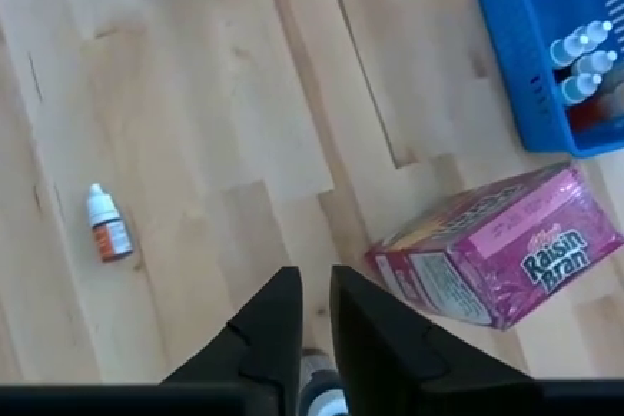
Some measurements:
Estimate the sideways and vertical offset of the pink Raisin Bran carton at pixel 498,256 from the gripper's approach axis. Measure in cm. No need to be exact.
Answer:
Move 8 cm to the right and 3 cm down.
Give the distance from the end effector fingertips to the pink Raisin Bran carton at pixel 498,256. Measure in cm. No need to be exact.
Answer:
approx 11 cm
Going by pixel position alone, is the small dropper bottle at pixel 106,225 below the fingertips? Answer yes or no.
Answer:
No.
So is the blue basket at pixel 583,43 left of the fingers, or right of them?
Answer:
Confirmed: right.
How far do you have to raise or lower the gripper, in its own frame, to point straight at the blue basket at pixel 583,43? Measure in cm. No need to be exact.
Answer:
The TCP, moving up or down in the gripper's own frame to center on the blue basket at pixel 583,43, needs to go 5 cm up.
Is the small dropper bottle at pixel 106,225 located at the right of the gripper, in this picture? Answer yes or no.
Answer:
No
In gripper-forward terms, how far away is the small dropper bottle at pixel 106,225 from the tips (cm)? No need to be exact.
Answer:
Roughly 16 cm ahead of the tips.
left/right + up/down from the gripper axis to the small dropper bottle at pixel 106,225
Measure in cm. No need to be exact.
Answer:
To center the small dropper bottle at pixel 106,225 on the tool axis, the gripper moves 11 cm to the left and 5 cm down.
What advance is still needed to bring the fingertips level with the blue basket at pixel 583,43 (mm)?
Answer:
It's 210 mm.
